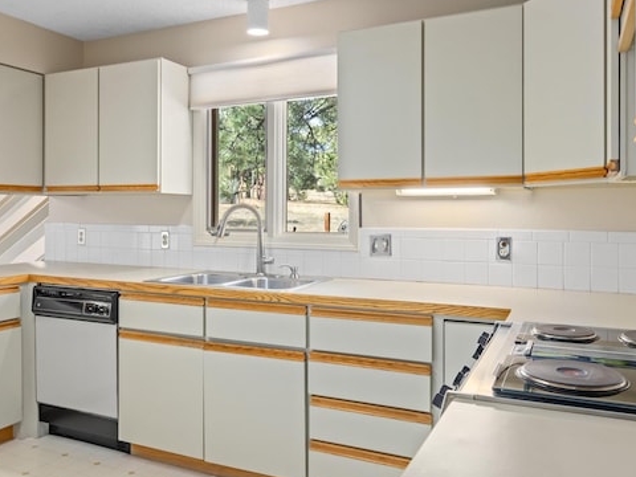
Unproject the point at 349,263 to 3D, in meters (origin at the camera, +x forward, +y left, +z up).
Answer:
(3.03, -0.17, -0.13)

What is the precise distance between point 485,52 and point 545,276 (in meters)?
1.07

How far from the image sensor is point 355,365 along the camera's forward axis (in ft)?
7.63

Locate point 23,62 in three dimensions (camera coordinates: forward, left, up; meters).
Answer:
(3.48, 1.86, 1.11)

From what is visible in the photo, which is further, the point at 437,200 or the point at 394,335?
the point at 437,200

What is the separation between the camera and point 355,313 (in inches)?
91.9

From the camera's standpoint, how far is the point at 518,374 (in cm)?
118

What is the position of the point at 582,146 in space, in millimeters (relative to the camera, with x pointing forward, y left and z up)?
(2095, -990, 345)

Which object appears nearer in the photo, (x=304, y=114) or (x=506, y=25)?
(x=506, y=25)

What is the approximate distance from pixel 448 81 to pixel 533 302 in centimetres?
102

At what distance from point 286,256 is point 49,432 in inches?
66.3

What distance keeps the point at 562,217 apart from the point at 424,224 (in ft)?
2.13

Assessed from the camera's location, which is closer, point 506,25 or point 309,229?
point 506,25

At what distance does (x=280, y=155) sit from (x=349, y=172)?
723 mm

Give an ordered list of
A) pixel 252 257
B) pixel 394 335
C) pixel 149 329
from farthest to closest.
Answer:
pixel 252 257 → pixel 149 329 → pixel 394 335

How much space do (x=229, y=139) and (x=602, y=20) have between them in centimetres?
214

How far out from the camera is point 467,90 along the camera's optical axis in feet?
8.02

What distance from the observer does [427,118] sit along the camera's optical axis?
2521mm

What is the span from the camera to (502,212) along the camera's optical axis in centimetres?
272

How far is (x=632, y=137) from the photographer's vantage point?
1784mm

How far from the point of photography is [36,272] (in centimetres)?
317

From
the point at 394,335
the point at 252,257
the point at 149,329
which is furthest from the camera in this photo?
the point at 252,257

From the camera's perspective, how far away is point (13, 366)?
3059 millimetres
